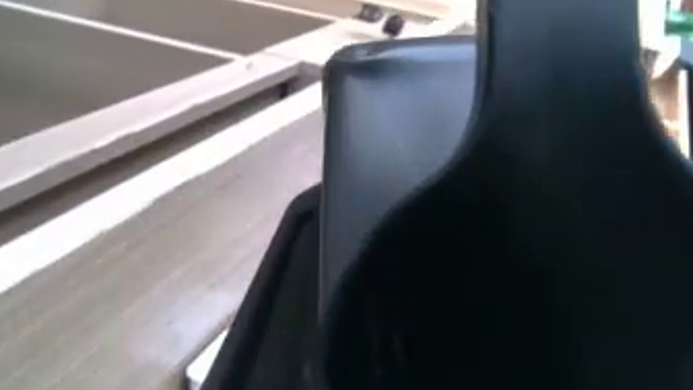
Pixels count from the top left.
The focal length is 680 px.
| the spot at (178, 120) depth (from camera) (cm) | 57.7 |
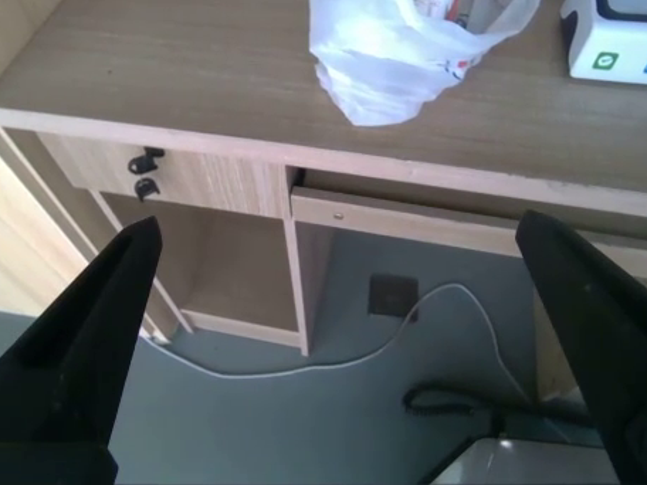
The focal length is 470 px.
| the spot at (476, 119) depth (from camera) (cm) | 46.1 |
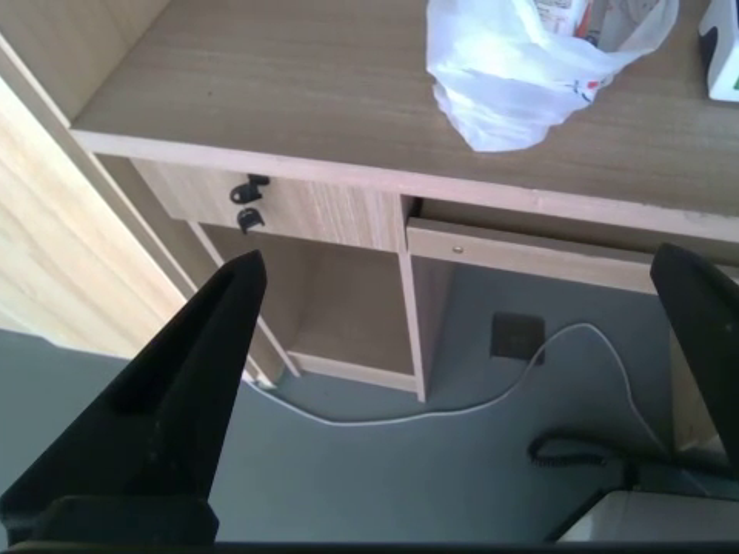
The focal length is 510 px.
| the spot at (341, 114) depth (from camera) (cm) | 49.0 |
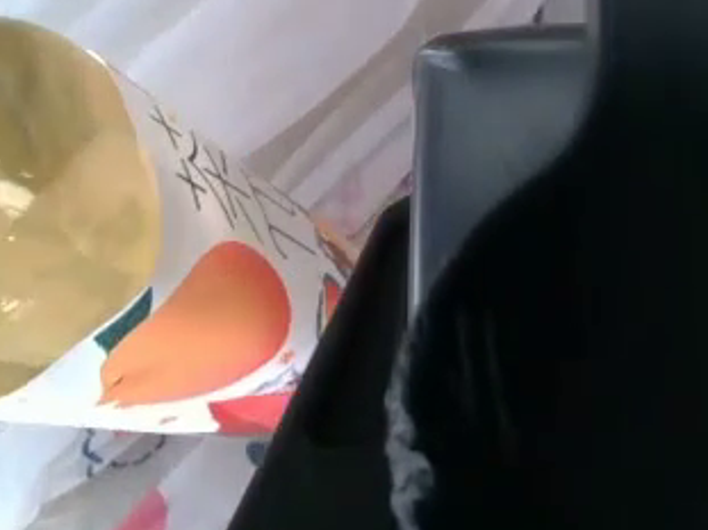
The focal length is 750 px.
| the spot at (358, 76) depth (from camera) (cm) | 25.8 |
